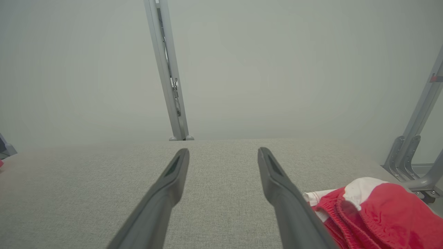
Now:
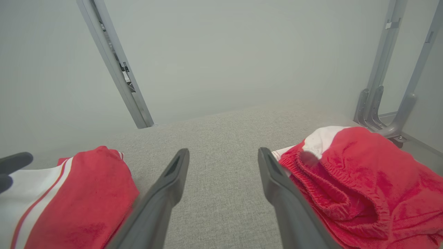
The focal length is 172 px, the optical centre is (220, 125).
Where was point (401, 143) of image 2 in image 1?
[433, 198]
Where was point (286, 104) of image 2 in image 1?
[321, 142]
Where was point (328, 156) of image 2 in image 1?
[366, 208]
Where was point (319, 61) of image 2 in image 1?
[357, 102]
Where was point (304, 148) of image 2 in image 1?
[344, 196]
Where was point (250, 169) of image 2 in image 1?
hidden
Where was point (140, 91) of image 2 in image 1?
[182, 103]
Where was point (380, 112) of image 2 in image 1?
[413, 162]
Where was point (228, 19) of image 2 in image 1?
[274, 52]
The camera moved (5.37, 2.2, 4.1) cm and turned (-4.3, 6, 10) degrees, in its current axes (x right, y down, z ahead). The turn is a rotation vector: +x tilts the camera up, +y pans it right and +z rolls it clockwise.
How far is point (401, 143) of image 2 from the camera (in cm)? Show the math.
Match in image 1: (433, 198)
Lens distortion: too large to triangulate
Depth by eye ≈ 68.7 cm
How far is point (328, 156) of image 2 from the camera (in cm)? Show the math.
Match in image 1: (366, 208)
Lens distortion: too large to triangulate
Depth by eye ≈ 20.0 cm
